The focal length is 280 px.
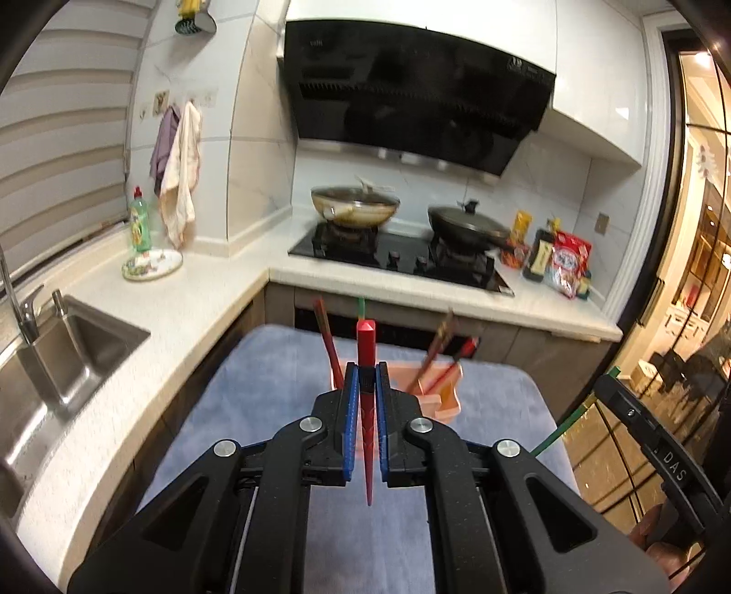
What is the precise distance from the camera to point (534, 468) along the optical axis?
0.177 ft

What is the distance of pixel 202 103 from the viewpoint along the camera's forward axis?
55.9 cm

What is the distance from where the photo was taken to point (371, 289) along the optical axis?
78.0 centimetres

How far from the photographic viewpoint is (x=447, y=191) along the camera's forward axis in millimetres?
1188

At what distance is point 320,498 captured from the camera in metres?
0.312

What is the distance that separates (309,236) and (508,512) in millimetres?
1046

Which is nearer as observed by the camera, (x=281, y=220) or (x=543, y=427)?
(x=543, y=427)

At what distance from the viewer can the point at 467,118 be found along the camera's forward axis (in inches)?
33.57

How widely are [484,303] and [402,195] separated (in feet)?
2.196

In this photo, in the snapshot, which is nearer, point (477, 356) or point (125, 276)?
point (125, 276)

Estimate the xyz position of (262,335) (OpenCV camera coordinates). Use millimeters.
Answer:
(-233, 87, 597)

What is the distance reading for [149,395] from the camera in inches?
12.67

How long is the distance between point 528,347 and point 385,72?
1.038 metres

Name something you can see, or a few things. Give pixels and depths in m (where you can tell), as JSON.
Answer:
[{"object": "pink perforated utensil basket", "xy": [446, 400]}, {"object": "white counter", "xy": [197, 293], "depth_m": 0.594}, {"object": "red chopstick", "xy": [367, 347], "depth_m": 0.115}, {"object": "blue-grey mat", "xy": [274, 379], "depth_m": 0.494}, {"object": "steel sink", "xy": [69, 338]}]

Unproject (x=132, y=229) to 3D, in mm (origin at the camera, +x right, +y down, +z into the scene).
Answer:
(-792, -226, 688)

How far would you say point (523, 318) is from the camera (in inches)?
30.68

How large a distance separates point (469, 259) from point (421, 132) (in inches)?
21.27

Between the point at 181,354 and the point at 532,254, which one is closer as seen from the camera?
the point at 181,354
